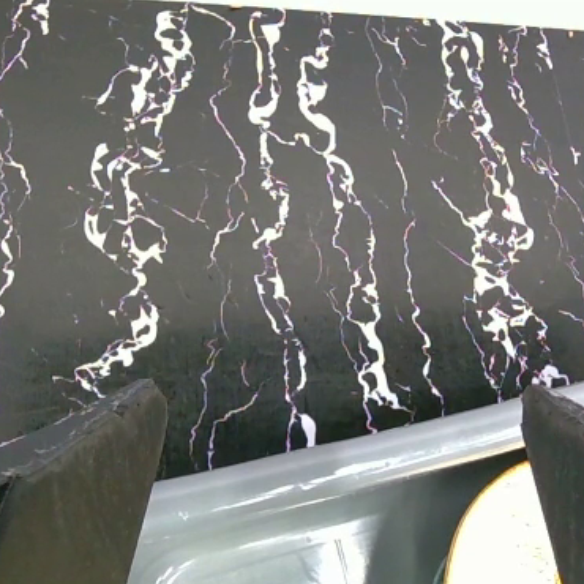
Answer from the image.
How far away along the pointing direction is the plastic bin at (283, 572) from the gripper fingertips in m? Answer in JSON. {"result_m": 0.042}
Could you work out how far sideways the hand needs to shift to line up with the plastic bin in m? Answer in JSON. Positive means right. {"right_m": -0.041}
